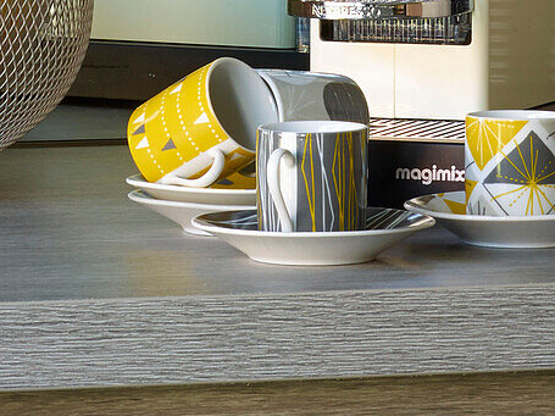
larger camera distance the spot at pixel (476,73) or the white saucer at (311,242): The spot at pixel (476,73).
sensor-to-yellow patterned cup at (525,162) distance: 1.37 meters.
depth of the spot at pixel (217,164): 1.41 meters.
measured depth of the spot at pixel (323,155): 1.32 meters.
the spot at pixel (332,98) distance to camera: 1.48 meters.
